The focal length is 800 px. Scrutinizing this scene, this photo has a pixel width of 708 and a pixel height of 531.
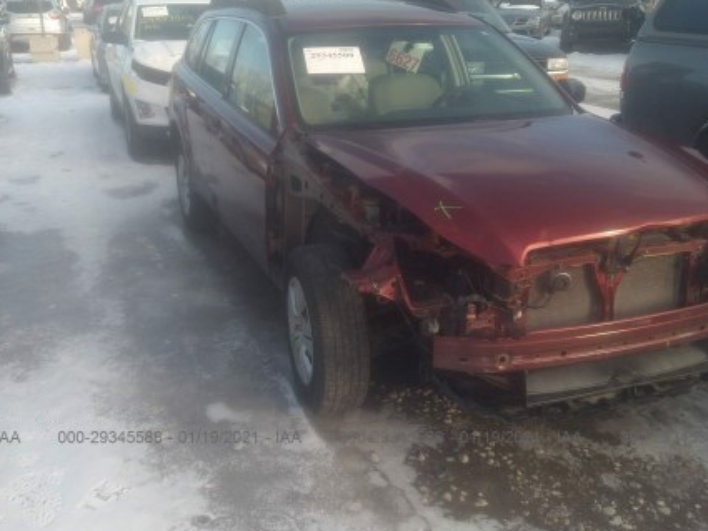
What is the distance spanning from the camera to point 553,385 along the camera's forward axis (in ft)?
10.0

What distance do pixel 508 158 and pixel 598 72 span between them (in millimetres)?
13922

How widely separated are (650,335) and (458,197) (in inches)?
34.9

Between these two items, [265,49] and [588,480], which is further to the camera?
[265,49]

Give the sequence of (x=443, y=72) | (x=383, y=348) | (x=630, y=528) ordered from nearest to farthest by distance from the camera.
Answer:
(x=630, y=528)
(x=383, y=348)
(x=443, y=72)

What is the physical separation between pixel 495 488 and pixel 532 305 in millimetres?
753

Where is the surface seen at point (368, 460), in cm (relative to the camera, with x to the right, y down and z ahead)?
(6, 81, 337)

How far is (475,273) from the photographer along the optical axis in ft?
10.0

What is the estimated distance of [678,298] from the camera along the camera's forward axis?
3.30 m

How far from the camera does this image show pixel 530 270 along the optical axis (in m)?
2.88

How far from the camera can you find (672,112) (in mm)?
5553

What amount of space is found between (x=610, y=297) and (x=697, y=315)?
353 mm

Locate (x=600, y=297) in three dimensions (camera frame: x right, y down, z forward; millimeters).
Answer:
(941, 120, 3111)

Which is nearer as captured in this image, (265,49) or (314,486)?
(314,486)

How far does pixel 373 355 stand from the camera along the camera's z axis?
360cm

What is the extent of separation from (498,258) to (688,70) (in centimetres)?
336

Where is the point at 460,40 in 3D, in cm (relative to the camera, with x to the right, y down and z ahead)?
(60, -128, 453)

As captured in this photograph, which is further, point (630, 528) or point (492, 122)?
point (492, 122)

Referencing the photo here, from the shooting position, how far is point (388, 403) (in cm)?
378

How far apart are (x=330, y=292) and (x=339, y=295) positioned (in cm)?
4

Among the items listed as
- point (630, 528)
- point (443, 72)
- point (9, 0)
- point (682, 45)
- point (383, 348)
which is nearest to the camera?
point (630, 528)

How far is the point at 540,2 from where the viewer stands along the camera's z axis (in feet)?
95.0

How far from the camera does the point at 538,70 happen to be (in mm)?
4673
